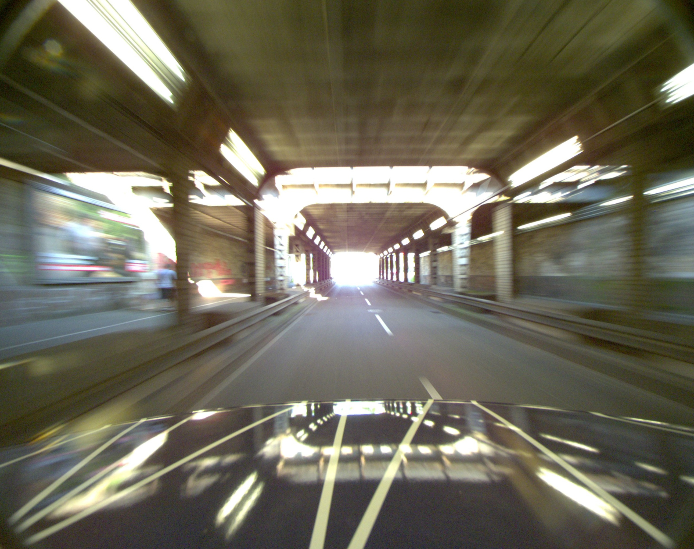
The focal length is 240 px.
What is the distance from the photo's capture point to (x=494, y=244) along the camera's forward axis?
18.4 metres

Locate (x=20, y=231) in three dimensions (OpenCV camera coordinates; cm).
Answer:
(-899, -117, 681)

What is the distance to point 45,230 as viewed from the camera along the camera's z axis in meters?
7.20

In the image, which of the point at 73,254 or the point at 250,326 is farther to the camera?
the point at 73,254

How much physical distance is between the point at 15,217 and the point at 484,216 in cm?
1831

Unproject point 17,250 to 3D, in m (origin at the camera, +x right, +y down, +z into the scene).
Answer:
(-9.01, -0.66, 6.74)

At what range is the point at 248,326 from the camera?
5.63 metres

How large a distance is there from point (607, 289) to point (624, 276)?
8725mm

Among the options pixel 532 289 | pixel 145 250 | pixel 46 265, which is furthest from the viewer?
pixel 532 289

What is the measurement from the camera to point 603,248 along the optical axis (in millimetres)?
10494

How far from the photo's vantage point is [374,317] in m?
8.90

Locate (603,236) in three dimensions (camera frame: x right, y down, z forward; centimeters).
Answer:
(1102, -161, 1049)

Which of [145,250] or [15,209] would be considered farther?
[145,250]

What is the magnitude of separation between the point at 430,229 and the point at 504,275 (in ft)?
23.2

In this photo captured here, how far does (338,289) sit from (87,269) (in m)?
19.5

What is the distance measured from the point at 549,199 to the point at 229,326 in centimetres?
1366

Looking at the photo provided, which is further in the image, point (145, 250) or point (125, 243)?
point (145, 250)

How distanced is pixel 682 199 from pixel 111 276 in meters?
20.0

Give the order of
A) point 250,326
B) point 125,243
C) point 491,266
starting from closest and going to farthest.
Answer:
1. point 250,326
2. point 125,243
3. point 491,266

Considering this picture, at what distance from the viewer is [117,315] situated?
901 cm

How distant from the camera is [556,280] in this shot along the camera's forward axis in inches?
502

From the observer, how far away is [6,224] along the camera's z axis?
653cm

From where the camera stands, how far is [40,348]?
5160 mm
